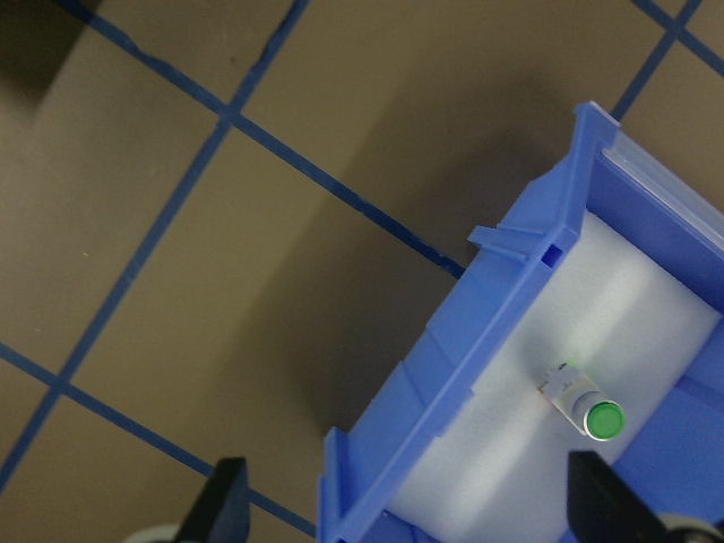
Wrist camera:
The distance from the camera to the button seen at column 588, row 408 comes out to 35.6 cm.
Checking the spot at pixel column 698, row 424 against the blue bin seen at column 453, row 386, the farther from the camera turns out to be the spot at pixel column 698, row 424.
In camera coordinates, the spot at pixel column 619, row 326 has a depth of 40.5 cm.
The distance between the lens and the spot at pixel column 165, row 425 is 40.5 cm.
Taking depth into account, the spot at pixel column 619, row 326 and the blue bin seen at column 453, row 386 are 20.7 cm apart.
Relative to the camera, the spot at pixel column 296, row 28 sits at a depth of 36.9 cm.
The distance separating the button seen at column 588, row 408 and the spot at pixel column 554, row 109 is roughly 21.7 cm.
